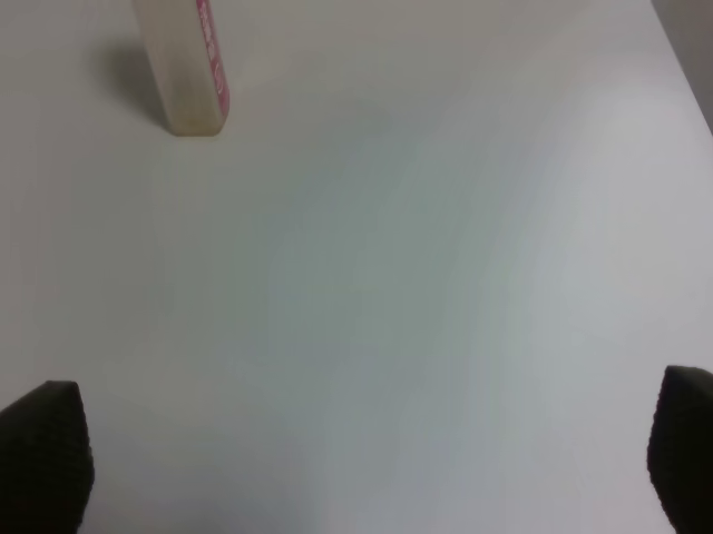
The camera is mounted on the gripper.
What's the range from the camera to the point at (188, 387), in inches? Number only.

14.5

Give me the depth of the point at (354, 146). Measure in inches. Number only.

19.3

What is the distance between the camera and the point at (89, 264), in inches? Number only.

16.6

Say the depth of the point at (475, 486). Measure in inches. Number only.

13.1

